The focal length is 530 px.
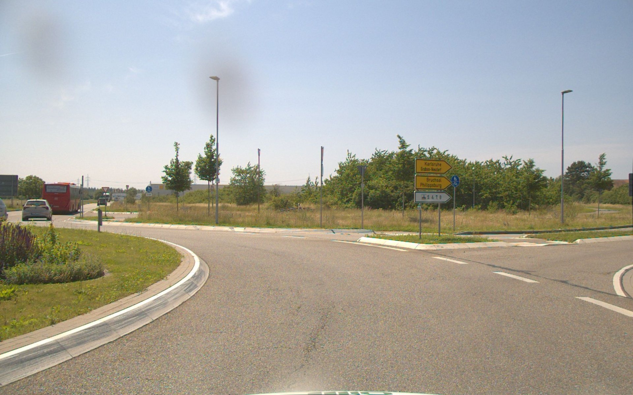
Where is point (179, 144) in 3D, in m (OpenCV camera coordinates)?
(-11.54, -3.88, 43.17)

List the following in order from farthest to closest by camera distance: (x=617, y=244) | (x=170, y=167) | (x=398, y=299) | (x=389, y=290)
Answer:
(x=170, y=167) → (x=617, y=244) → (x=389, y=290) → (x=398, y=299)

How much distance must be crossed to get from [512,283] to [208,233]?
15.3 meters

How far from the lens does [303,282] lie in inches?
377

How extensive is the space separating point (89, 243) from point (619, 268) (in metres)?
12.9

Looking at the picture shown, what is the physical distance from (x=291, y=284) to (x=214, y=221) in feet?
75.6

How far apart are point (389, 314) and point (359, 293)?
1634 mm

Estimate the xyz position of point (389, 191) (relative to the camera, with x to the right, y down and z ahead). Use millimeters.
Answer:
(8567, -359, 66805)

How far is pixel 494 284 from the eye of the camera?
983 cm

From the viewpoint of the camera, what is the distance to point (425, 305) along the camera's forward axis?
7.73 m

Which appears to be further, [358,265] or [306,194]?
[306,194]

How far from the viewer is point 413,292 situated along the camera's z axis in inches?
353

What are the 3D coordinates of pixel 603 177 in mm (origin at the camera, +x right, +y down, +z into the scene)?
(25429, -1443, 47998)

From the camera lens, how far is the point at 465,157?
226 ft

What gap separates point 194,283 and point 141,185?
4317 centimetres

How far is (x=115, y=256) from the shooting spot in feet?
35.4

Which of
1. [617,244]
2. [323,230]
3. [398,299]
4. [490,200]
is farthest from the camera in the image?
[490,200]

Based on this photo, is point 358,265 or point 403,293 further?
point 358,265

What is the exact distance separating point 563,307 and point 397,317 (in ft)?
8.92

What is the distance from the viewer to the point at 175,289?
782 centimetres

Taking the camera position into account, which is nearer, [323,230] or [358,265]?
[358,265]

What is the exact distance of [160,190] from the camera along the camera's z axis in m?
50.0

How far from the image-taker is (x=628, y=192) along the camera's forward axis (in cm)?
7332
